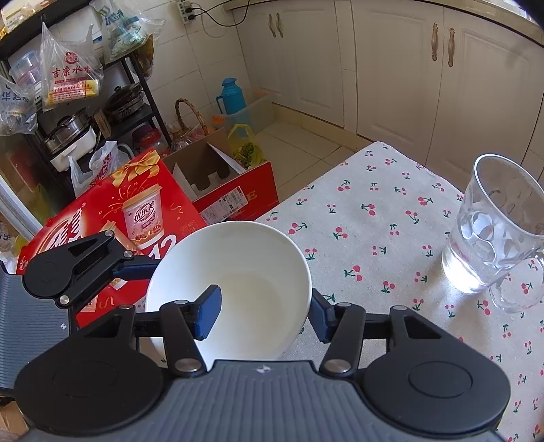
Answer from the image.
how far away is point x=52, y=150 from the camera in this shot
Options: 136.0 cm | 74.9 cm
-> 74.9 cm
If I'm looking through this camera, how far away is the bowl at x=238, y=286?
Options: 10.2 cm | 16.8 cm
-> 16.8 cm
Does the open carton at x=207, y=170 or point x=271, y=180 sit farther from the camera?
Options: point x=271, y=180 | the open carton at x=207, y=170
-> the open carton at x=207, y=170
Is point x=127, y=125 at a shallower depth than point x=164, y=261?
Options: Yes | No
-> No
